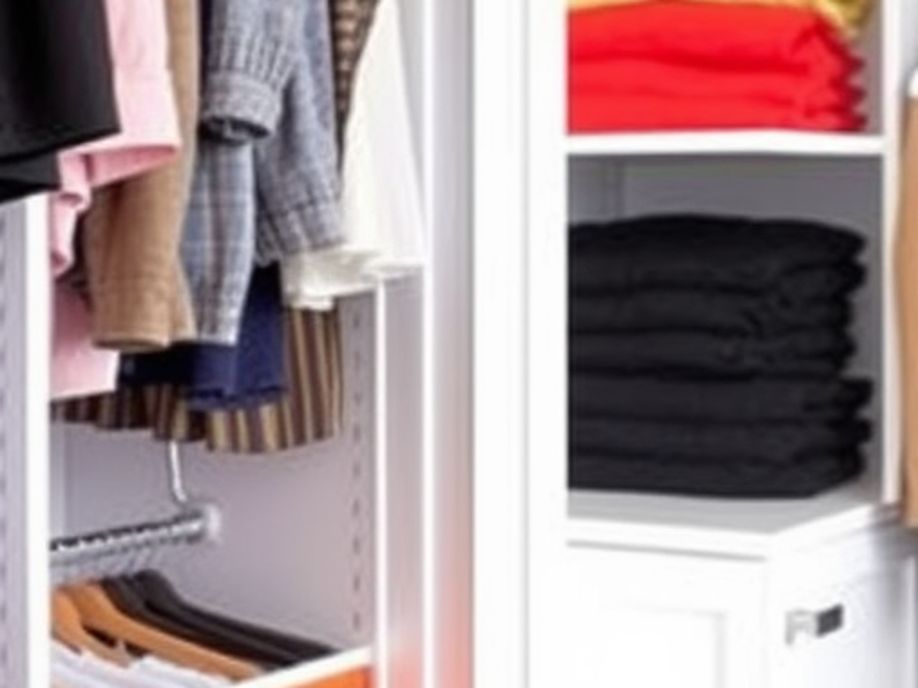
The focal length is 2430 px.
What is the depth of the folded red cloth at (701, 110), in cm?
316.2
